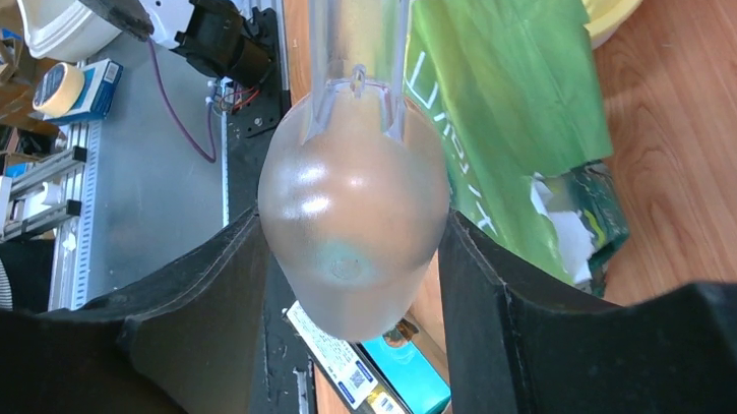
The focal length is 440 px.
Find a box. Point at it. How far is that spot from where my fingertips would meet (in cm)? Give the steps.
Where the fingertips would meet: at (349, 218), depth ≈ 14.9 cm
Box: at (103, 73), depth ≈ 83.6 cm
Ahead = object depth − fingertip depth = 83.6 − 14.9 = 68.7 cm
Right of the fingertips ≈ -47.9 cm
Down from the fingertips ≈ -19.8 cm
Total distance = √(ahead² + right² + down²) = √(68.7² + (-47.9)² + (-19.8)²) = 86.1 cm
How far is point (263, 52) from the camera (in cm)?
61.0
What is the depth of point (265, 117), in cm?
60.8
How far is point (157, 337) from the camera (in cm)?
6.4
